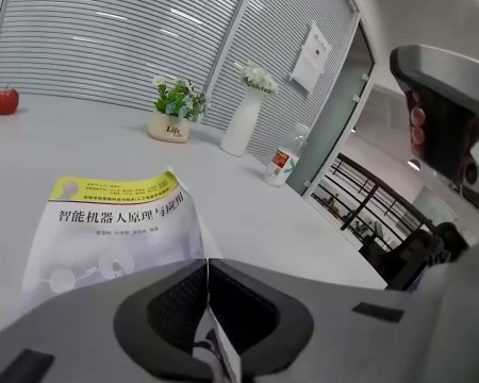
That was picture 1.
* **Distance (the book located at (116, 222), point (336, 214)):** 286.3 cm
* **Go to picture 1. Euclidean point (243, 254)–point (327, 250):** 20.4 cm
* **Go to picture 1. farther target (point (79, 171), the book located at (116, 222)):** Point (79, 171)
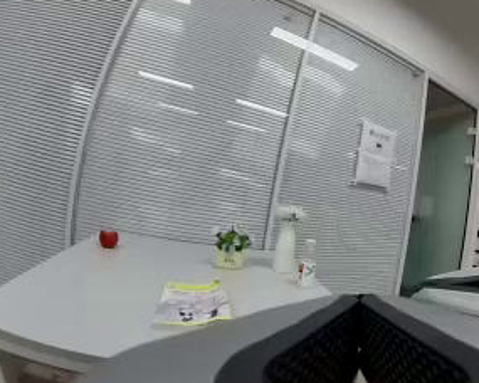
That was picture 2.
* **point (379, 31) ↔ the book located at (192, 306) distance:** 220.2 cm
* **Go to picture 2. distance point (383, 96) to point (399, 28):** 73.1 cm
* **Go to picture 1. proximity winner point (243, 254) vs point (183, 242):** Point (183, 242)
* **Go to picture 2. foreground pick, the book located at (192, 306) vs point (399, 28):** The book located at (192, 306)
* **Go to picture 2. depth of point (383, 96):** 166.3 cm
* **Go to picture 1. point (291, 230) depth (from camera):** 31.3 cm
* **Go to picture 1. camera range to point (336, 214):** 244.9 cm
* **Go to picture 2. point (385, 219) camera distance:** 170.4 cm
